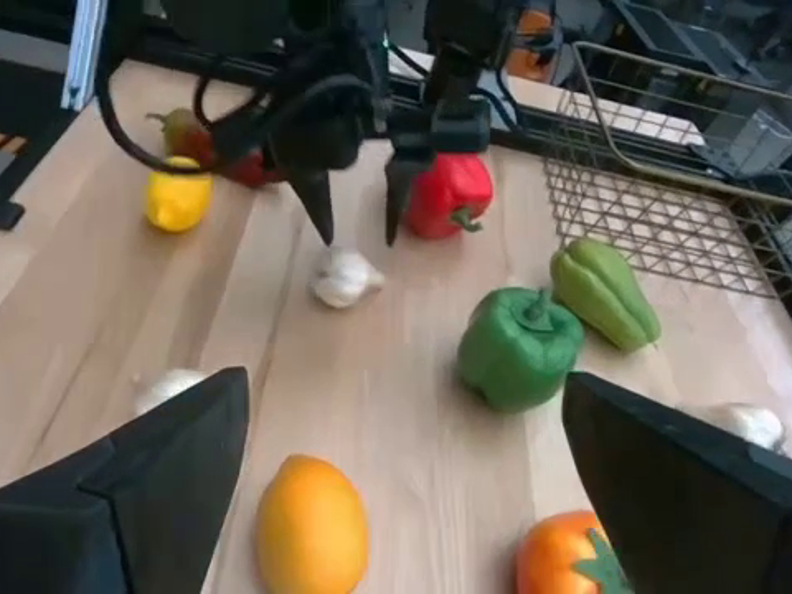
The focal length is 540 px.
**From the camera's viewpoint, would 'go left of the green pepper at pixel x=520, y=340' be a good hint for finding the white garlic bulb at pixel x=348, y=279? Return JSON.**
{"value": "yes"}

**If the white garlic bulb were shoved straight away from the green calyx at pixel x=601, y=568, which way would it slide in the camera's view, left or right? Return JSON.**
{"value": "left"}

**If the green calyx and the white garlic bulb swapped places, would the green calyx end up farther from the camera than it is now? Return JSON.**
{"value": "yes"}

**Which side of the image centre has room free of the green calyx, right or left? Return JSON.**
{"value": "left"}

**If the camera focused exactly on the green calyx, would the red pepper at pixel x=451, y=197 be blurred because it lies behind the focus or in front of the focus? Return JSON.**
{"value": "behind the focus"}

